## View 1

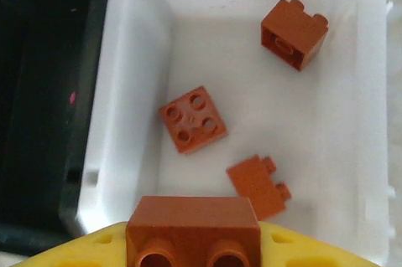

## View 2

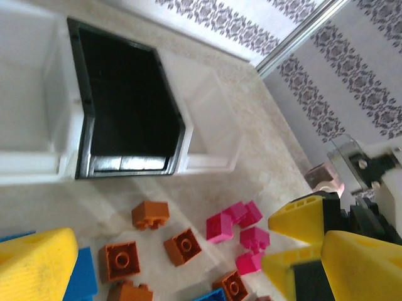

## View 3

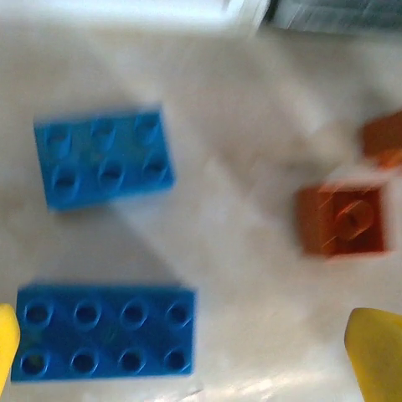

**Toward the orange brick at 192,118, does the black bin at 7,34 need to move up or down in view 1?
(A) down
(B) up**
A

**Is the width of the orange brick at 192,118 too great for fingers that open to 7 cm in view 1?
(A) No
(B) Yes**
A

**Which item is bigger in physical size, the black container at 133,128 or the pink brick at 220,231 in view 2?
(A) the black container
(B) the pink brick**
A

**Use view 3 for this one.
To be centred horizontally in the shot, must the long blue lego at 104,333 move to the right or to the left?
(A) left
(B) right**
B

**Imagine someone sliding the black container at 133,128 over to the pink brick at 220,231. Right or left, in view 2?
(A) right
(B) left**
A

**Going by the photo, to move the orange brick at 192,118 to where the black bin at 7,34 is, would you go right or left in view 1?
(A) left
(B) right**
A

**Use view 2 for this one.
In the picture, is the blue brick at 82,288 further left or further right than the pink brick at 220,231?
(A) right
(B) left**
B

